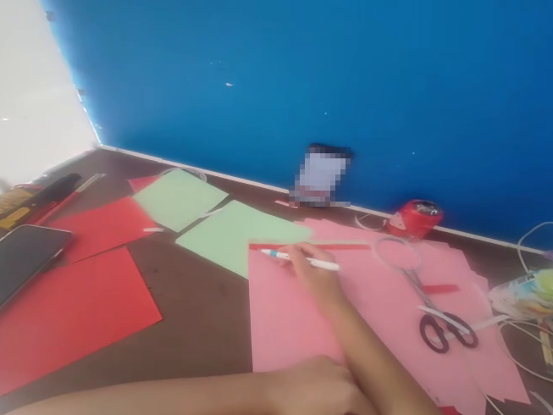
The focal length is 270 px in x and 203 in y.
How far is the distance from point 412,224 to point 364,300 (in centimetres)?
18.7

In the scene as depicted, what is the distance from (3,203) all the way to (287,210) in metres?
0.448

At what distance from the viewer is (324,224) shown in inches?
19.90

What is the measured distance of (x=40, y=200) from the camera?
433mm

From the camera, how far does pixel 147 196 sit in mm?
479

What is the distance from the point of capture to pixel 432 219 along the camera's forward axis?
444 mm

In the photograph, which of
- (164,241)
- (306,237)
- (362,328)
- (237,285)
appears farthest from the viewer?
(306,237)

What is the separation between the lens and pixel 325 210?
1.752 ft

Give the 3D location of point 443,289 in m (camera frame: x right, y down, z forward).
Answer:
(0.256, 0.165, 0.426)

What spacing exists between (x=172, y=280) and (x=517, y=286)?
480 mm

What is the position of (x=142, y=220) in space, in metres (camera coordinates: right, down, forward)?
(-0.218, 0.028, 0.444)

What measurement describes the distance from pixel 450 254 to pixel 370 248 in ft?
0.503

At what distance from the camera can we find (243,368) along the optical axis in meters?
0.312

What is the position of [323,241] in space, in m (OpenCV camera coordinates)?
(0.081, 0.075, 0.470)

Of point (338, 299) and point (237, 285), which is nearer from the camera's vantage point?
point (338, 299)

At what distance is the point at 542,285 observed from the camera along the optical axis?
35.9 centimetres

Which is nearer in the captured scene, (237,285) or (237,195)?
(237,285)

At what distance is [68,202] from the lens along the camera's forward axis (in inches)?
17.56

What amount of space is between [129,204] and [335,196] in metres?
0.371

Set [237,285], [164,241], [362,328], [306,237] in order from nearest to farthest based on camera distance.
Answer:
[362,328] < [237,285] < [164,241] < [306,237]

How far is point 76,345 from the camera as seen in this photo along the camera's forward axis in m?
0.302

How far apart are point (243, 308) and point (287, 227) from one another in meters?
0.185

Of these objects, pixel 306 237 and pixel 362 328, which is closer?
pixel 362 328
